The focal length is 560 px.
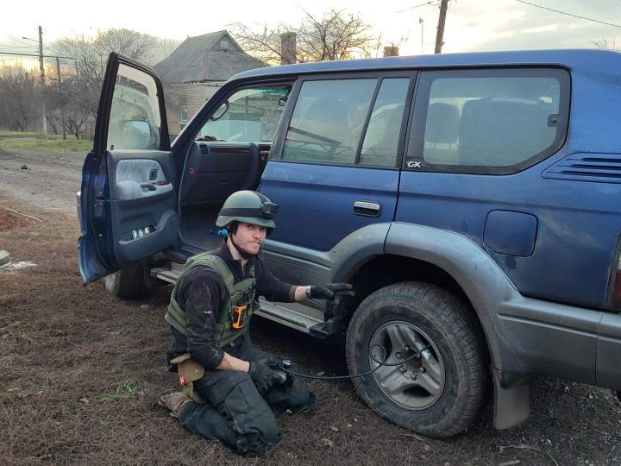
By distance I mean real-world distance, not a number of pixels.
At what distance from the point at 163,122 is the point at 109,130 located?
0.81 meters

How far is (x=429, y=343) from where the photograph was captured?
2887 mm

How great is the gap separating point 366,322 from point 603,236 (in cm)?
130

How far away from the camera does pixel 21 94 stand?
50.1 meters

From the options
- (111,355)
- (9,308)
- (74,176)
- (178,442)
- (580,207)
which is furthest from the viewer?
(74,176)

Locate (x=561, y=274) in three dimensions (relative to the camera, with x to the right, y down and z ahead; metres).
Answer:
(1.10, 0.18, 2.44)

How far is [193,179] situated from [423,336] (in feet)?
9.35

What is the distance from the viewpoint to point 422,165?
117 inches

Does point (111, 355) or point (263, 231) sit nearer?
point (263, 231)

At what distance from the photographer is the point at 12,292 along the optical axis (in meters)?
4.96

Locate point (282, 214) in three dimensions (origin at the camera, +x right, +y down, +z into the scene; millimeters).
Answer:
(-178, -118, 3589)

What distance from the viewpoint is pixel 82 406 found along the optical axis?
3111 millimetres

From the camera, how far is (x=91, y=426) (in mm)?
2915

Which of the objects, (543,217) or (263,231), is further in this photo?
(263,231)

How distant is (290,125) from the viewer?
369cm

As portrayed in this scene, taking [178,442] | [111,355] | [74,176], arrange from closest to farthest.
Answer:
[178,442] < [111,355] < [74,176]

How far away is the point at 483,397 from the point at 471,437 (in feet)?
1.27

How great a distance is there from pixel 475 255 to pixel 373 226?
61 cm

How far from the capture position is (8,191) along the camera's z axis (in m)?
13.1

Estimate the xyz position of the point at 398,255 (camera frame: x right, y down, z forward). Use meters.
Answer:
(0.48, 0.12, 3.04)

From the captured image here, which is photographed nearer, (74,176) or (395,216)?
(395,216)

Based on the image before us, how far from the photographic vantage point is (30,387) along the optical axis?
332 centimetres

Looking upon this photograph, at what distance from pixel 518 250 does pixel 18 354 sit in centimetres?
321
